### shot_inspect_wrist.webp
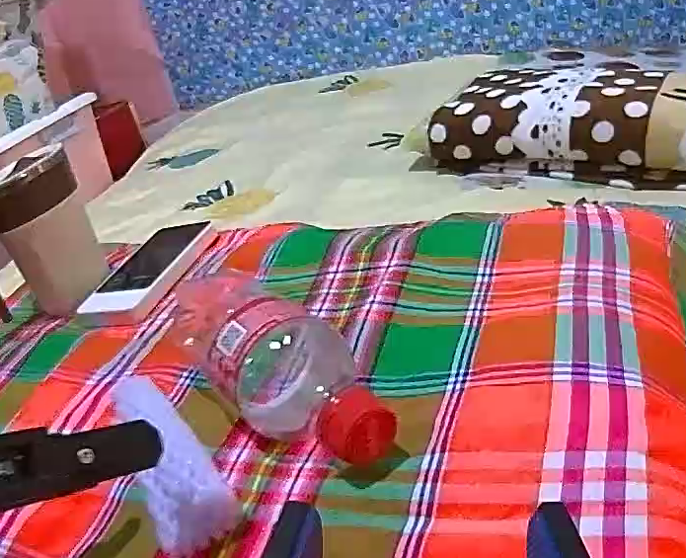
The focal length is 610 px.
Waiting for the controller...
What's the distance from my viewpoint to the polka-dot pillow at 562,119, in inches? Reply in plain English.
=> It's about 26.2 in away.
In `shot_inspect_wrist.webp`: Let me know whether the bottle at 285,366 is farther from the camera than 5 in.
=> Yes.
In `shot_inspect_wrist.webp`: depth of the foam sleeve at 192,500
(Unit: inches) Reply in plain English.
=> Depth: 9.3 in.
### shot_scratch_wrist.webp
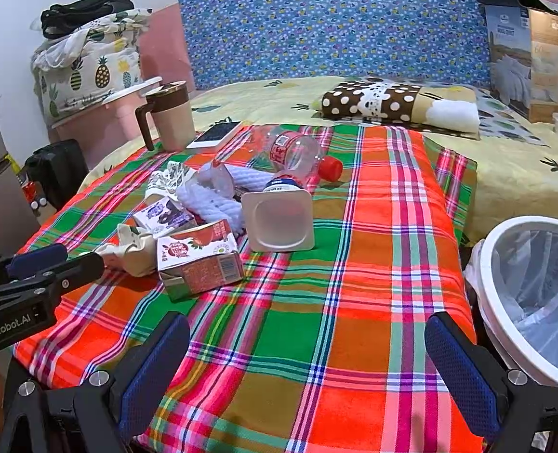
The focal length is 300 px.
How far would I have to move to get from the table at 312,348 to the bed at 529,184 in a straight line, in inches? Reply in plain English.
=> 25.1 in or so.
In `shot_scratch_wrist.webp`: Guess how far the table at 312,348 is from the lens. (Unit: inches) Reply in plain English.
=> 7.5 in.
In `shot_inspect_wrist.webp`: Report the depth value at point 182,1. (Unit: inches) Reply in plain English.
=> About 56.8 in from the camera.
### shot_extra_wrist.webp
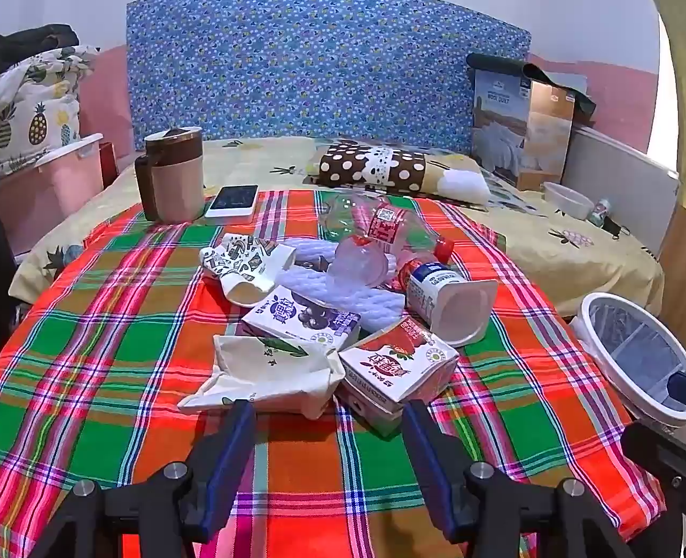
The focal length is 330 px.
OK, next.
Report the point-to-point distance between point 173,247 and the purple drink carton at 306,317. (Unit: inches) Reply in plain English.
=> roughly 9.4 in
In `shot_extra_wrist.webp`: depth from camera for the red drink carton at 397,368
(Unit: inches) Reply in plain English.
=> Somewhere near 7.7 in.
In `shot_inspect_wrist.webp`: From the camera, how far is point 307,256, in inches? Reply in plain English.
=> Its depth is about 16.8 in.
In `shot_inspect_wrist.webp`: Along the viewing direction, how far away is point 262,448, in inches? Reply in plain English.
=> That's 11.3 in.
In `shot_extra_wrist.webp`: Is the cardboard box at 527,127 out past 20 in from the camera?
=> Yes.
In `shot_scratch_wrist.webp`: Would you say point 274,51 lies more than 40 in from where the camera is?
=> Yes.
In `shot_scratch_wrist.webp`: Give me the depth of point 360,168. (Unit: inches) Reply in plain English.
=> Looks like 15.3 in.
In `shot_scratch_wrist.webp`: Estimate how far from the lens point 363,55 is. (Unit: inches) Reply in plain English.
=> About 49.5 in from the camera.
